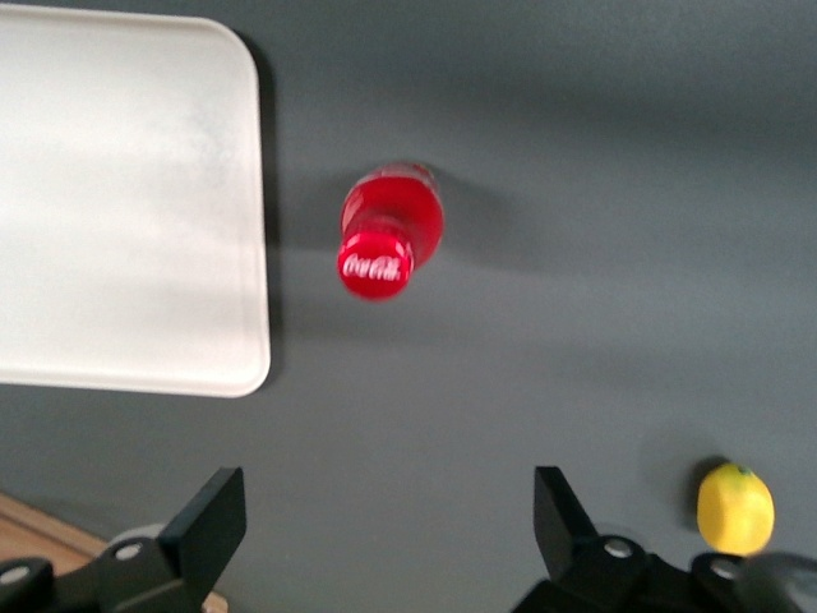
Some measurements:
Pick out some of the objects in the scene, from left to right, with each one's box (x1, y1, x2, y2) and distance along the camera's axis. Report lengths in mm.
white tray: [0, 4, 269, 397], 359 mm
red Coca-Cola bottle: [337, 163, 444, 300], 182 mm
yellow lemon: [697, 462, 775, 556], 385 mm

